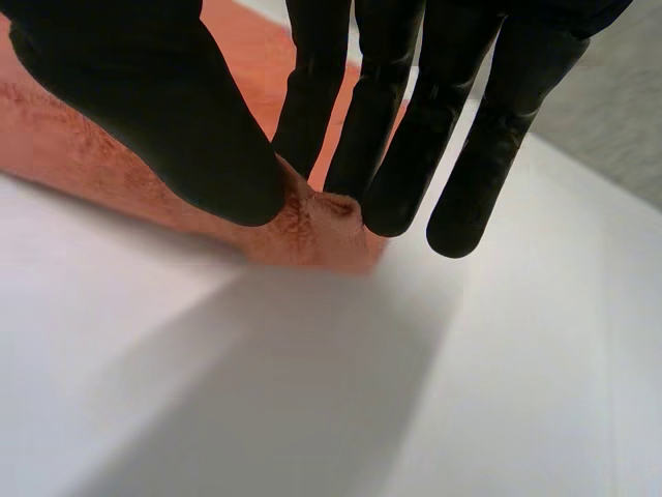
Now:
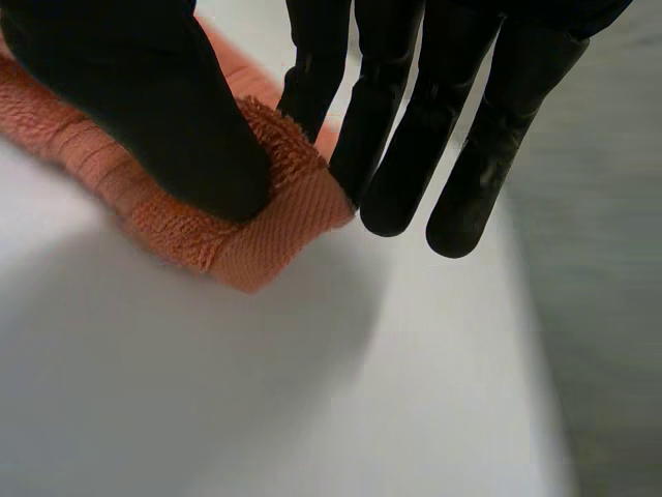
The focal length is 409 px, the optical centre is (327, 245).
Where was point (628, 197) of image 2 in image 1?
out of view
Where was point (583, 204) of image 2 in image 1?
out of view
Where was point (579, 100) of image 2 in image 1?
out of view
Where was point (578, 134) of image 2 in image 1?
out of view
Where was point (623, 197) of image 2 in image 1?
out of view
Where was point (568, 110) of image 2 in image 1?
out of view
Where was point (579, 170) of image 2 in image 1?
out of view
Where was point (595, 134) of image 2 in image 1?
out of view
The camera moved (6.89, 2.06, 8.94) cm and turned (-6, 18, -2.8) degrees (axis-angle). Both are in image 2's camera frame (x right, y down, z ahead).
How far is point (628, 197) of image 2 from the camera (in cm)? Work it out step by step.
Match in image 1: out of view, so can't triangulate
Estimated depth ≈ 49.9 cm
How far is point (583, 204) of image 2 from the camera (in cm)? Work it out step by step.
Match in image 1: out of view, so can't triangulate
Estimated depth ≈ 53.1 cm
